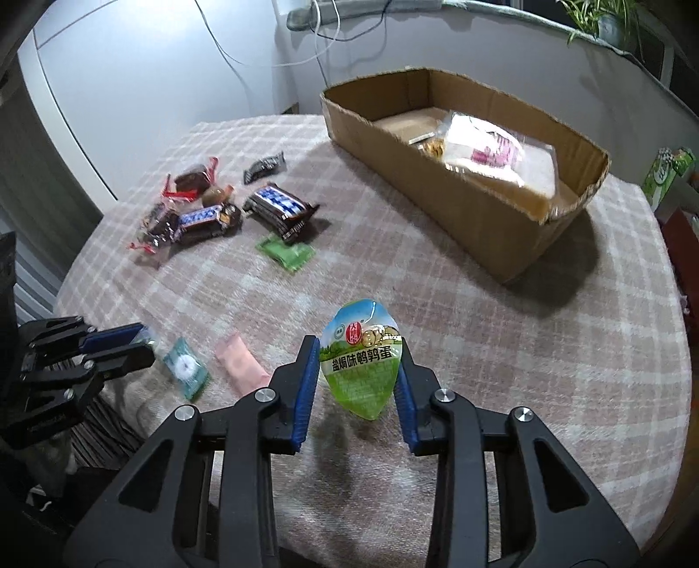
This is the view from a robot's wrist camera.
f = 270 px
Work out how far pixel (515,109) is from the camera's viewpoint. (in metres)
0.20
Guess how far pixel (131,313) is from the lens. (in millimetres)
186
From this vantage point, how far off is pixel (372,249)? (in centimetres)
19
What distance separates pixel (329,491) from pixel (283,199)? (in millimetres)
204
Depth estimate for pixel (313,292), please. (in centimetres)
17
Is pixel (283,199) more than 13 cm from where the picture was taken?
Yes
